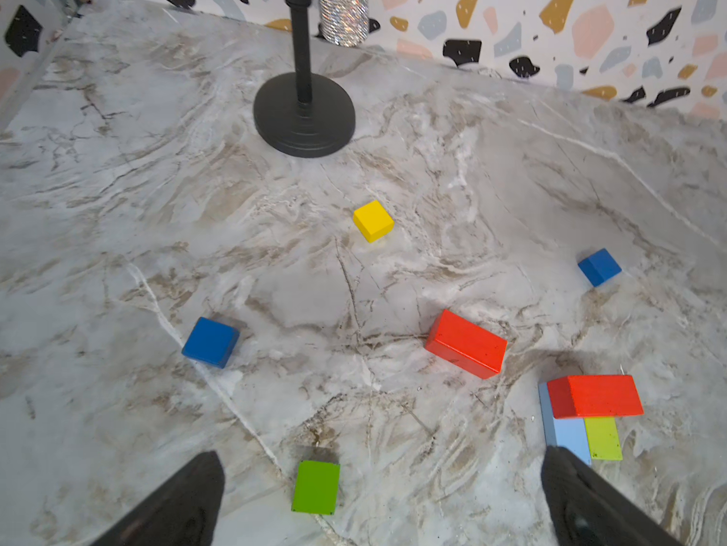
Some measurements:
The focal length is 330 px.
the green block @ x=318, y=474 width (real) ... 2.9 centimeters
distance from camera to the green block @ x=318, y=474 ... 23.2 centimeters
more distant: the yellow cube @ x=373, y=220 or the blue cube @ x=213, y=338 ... the yellow cube
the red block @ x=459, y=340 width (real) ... 3.6 centimeters
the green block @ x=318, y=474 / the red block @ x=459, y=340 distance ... 14.3 centimeters
